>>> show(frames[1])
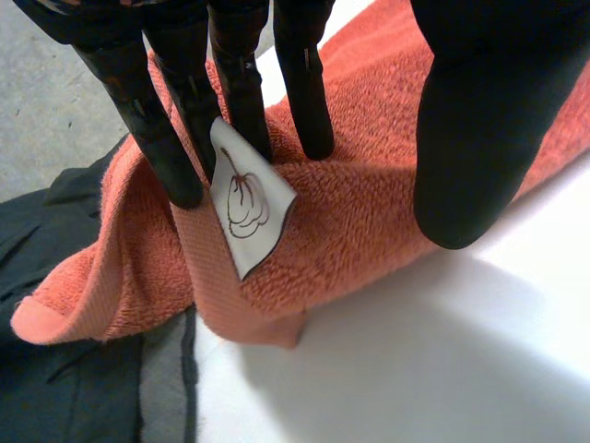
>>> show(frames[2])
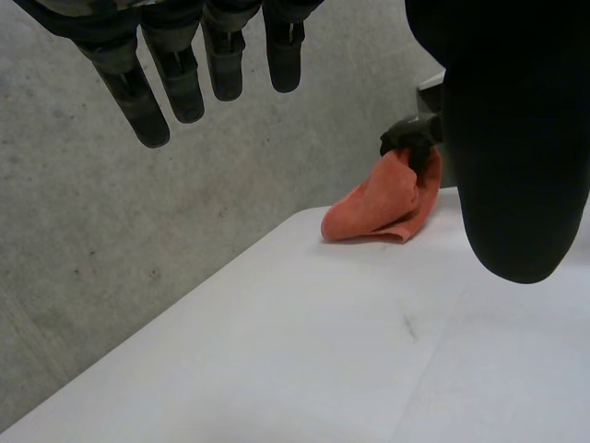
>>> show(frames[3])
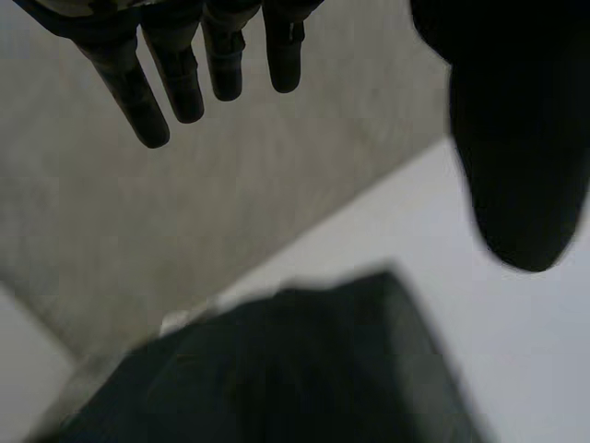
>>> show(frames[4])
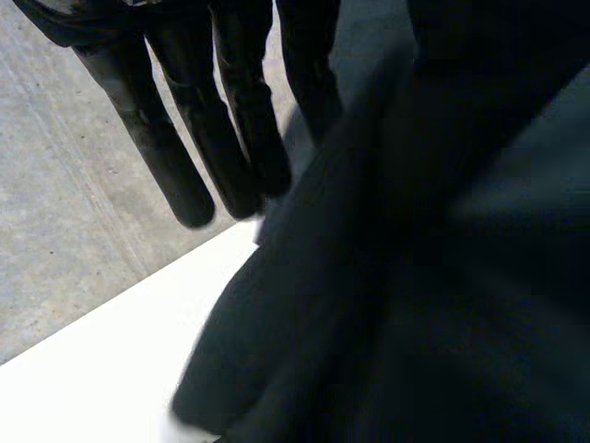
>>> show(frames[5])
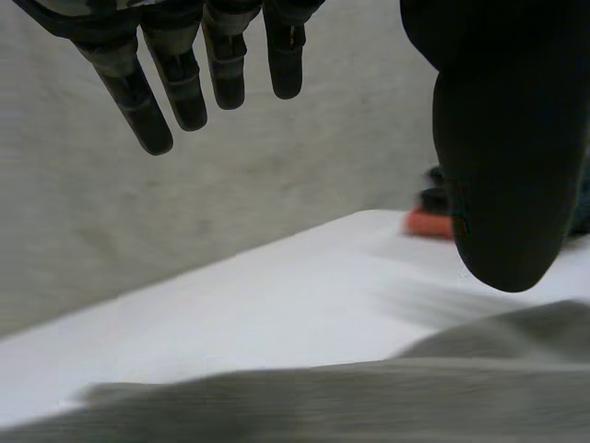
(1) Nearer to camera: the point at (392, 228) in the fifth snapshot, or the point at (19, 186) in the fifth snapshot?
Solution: The point at (19, 186) in the fifth snapshot
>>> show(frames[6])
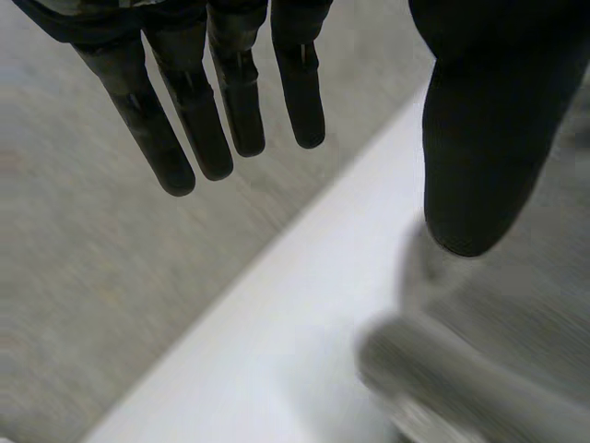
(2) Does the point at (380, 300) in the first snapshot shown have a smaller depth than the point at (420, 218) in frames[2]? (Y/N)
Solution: Y
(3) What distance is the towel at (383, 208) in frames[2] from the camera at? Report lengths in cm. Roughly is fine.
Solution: 62 centimetres
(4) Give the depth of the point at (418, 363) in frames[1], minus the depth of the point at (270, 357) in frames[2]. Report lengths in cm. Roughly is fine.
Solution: -31 centimetres
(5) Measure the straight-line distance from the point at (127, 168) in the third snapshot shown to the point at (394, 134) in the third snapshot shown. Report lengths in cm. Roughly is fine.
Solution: 47 centimetres
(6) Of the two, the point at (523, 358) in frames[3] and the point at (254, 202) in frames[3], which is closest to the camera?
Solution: The point at (523, 358) in frames[3]
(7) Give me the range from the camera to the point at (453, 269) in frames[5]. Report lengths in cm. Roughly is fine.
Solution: 47 centimetres
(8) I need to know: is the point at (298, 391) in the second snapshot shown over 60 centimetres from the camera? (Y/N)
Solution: N
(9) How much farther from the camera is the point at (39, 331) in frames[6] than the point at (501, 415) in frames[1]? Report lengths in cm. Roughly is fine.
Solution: 48 centimetres
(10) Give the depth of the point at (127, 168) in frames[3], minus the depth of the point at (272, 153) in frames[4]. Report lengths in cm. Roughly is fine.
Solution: 40 centimetres
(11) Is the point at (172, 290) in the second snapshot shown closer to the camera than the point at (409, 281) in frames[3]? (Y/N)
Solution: N
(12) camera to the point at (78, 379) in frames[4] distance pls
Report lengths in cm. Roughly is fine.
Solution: 27 centimetres
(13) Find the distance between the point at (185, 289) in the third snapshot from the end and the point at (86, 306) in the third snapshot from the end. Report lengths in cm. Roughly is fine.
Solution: 19 centimetres
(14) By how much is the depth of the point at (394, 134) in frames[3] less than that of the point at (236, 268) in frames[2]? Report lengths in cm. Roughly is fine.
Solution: 10 centimetres
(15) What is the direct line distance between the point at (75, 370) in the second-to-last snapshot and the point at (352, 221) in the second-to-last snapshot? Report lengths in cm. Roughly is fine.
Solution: 60 centimetres
